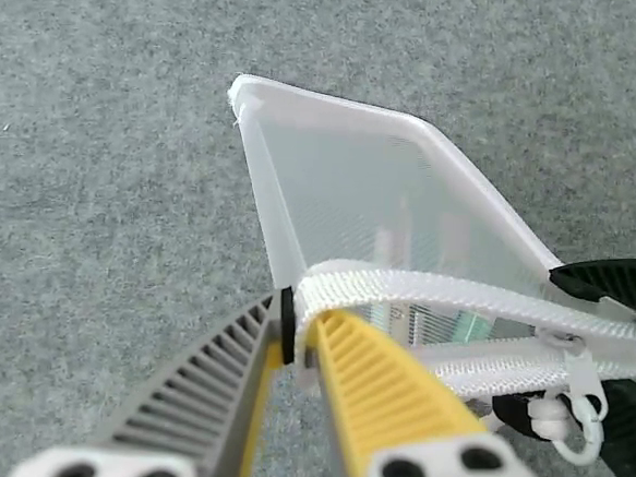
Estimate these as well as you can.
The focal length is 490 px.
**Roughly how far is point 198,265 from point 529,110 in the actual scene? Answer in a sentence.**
In the real scene, point 198,265 and point 529,110 are separated by 233 millimetres, point to point.

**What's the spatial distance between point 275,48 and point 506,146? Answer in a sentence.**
Between point 275,48 and point 506,146, the distance is 162 millimetres.

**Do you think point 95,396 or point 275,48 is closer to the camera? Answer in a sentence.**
Of the two, point 95,396 and point 275,48, the one nearest the camera is point 95,396.

